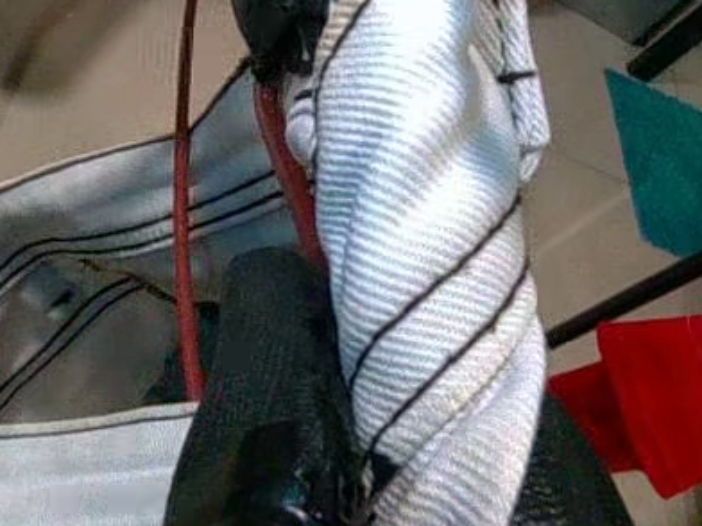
The spot at pixel (x=348, y=324) appears at a camera distance of 0.062 metres.
Weighing the spot at pixel (x=72, y=172) against the spot at pixel (x=68, y=77) for camera distance, the nearer is the spot at pixel (x=72, y=172).
A straight line from the spot at pixel (x=56, y=299) to the spot at pixel (x=382, y=93) would be 0.208 metres long.
The distance from the camera to the spot at pixel (x=56, y=299) exceeds that to the spot at pixel (x=382, y=93) by 0.179 metres.
The estimated depth of the spot at pixel (x=346, y=174) from the camera is 0.061 metres.
The distance separating the spot at pixel (x=348, y=324) and the spot at pixel (x=382, y=127) is roughly 0.017 metres.
